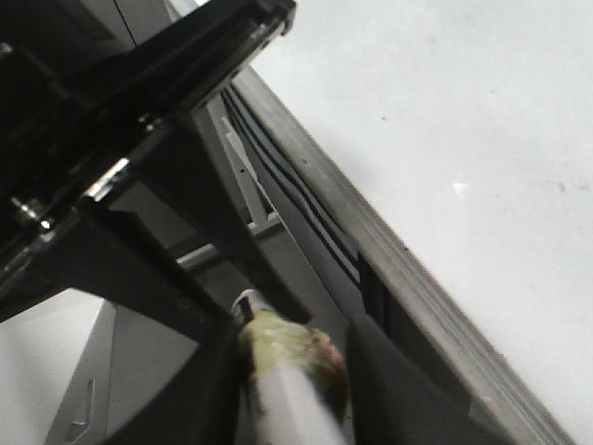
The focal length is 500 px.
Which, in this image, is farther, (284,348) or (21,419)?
(21,419)

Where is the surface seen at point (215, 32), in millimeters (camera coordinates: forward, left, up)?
(150, 24, 57)

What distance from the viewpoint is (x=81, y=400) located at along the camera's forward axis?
39.7 centimetres

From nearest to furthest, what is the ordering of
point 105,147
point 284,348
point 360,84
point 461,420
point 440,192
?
point 461,420 → point 284,348 → point 105,147 → point 440,192 → point 360,84

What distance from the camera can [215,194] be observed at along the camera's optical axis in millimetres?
147

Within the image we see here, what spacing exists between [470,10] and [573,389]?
0.544ft

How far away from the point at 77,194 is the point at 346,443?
4.02 inches

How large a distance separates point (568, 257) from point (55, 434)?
37.3 cm

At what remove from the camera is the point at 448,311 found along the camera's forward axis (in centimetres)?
21.6

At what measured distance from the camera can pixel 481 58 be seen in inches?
8.80

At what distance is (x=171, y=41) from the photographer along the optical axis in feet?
0.48

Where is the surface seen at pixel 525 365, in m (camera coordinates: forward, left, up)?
(0.191, -0.086, -0.054)

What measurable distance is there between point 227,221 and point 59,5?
0.07 m

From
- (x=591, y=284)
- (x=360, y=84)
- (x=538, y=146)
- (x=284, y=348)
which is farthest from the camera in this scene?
(x=360, y=84)

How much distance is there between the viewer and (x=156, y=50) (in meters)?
0.14

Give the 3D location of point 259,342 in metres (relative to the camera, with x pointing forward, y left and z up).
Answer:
(0.111, 0.008, -0.026)

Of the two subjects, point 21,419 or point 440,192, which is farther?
point 21,419

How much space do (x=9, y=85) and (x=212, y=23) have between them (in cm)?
5.8

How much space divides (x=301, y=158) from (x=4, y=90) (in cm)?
19.0

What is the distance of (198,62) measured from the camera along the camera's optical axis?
5.93 inches

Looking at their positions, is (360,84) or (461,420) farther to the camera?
(360,84)

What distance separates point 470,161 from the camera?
21.9 centimetres

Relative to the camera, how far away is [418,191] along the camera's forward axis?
237 mm
